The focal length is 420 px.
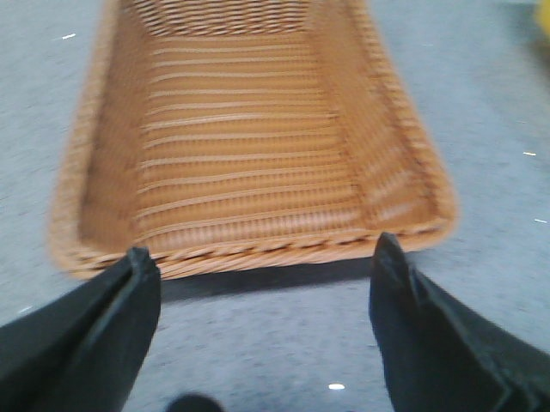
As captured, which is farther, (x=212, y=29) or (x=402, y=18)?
(x=402, y=18)

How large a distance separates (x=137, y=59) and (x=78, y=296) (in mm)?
351

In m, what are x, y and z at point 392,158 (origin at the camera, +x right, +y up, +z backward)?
(0.086, 0.021, -0.312)

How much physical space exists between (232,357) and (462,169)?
10.00 inches

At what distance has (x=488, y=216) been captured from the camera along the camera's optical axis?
34.3 cm

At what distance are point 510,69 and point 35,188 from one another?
492mm

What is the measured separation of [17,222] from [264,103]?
0.22 m

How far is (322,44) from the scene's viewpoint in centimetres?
43.4

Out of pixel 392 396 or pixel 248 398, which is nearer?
pixel 392 396

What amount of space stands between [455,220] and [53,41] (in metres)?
0.43

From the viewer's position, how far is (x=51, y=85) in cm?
40.2

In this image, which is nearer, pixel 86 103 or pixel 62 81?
pixel 86 103

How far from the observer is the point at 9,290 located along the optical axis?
27.3 centimetres

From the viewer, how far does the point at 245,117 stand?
37.6 cm

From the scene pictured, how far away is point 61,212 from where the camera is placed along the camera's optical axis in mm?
235

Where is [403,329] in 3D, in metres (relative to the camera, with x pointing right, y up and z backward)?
(0.028, -0.031, -0.093)

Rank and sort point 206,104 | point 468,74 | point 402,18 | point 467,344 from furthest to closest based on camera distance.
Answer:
point 402,18 > point 468,74 > point 206,104 > point 467,344

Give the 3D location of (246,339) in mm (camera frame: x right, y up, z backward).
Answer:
(-19, -96, -267)

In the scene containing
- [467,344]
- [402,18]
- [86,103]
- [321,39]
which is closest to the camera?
[467,344]

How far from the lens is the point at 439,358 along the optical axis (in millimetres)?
80

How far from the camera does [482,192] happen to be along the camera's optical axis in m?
0.36

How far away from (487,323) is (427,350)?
0.01 m

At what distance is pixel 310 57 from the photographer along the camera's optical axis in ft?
1.45
